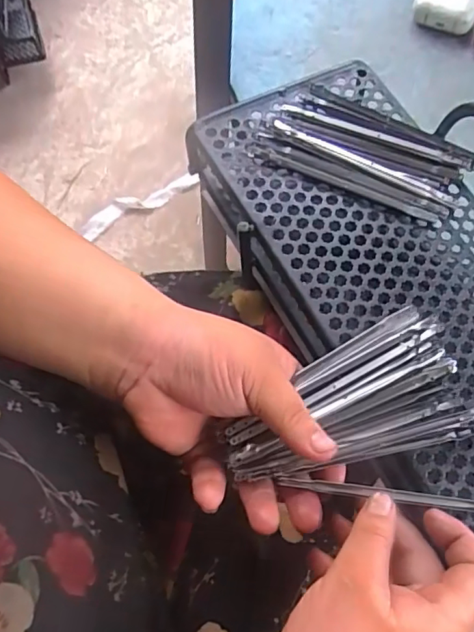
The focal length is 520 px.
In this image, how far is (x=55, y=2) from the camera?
1.21 metres

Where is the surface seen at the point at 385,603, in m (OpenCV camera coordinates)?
(0.064, 0.125, 0.203)

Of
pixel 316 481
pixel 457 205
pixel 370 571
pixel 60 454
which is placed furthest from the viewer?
pixel 457 205

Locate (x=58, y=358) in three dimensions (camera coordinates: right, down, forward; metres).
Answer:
(-0.095, 0.026, 0.300)

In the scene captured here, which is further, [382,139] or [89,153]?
[89,153]

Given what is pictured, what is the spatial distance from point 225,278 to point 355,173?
133 millimetres

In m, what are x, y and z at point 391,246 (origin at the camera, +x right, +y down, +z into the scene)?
(0.102, -0.044, 0.337)

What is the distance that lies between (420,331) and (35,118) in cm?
102.7

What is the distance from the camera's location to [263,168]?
372 mm

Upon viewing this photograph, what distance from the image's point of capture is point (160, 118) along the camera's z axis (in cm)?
110.3

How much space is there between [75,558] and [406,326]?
0.22 metres

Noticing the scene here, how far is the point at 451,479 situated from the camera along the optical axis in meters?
0.27

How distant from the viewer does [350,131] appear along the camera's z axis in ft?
1.21

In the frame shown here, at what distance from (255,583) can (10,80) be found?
1098 mm

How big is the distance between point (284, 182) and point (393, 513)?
227 mm

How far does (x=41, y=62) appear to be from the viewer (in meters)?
1.12

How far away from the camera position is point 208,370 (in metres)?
0.27

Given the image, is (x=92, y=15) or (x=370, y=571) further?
(x=92, y=15)

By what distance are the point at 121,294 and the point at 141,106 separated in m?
0.94

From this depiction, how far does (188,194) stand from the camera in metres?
1.05

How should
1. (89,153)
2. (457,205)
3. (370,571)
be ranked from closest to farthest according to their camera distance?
(370,571)
(457,205)
(89,153)

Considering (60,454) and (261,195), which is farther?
(261,195)

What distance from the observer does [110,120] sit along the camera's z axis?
3.620 ft
